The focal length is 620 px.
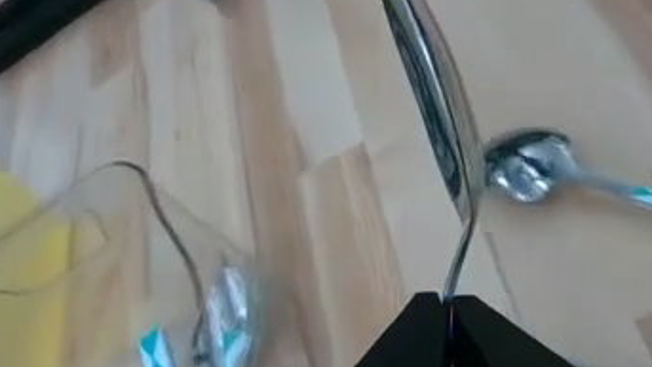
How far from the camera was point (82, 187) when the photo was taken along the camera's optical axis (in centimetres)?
45.3

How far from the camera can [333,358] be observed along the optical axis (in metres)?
0.28

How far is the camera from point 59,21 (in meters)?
0.58

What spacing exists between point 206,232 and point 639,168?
23.6cm

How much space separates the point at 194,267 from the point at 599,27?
24.9 centimetres

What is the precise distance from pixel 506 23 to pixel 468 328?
262 mm

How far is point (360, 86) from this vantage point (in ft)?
1.16

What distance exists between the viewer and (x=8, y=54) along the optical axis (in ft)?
1.98

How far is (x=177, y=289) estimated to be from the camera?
358 mm

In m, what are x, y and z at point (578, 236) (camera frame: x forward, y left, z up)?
(0.246, -0.105, -0.022)

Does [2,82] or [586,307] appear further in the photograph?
[2,82]

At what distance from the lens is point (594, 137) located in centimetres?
26.1

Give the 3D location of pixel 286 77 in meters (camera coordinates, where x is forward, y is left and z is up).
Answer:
(0.392, 0.024, 0.066)

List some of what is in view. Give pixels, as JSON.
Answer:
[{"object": "shiny bowl", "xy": [417, 48]}]

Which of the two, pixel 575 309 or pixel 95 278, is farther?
pixel 95 278

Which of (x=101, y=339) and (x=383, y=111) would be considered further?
(x=101, y=339)

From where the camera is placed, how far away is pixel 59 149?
1.614 feet

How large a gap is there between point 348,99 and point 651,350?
207mm
